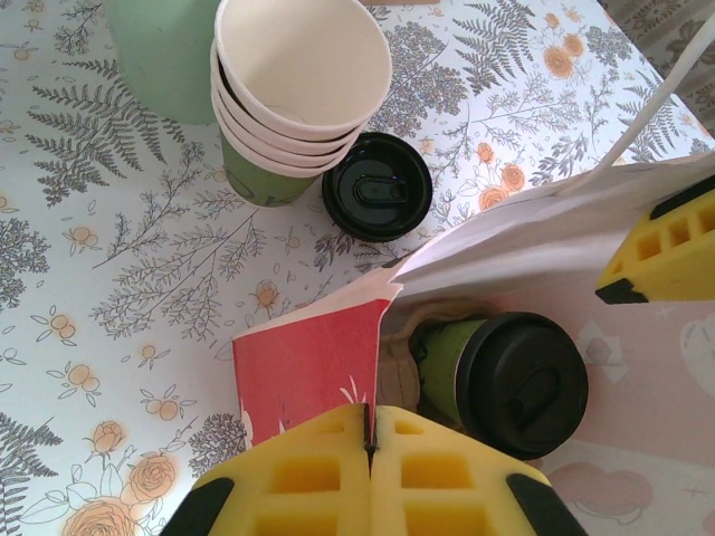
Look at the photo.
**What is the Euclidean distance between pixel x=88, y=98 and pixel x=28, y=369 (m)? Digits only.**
0.197

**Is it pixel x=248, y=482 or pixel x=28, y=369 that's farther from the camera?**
pixel x=28, y=369

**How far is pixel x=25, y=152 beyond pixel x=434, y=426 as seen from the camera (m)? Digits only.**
0.220

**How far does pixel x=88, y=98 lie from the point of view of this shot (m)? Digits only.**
0.322

